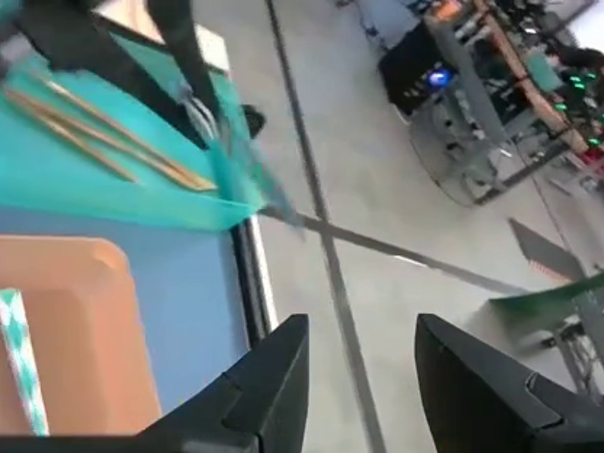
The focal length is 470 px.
1. Compute the distance between the fingertips and the teal bin at [35, 173]. I need it in centimeters. Tell me briefly.
Estimated at 35.7 cm.
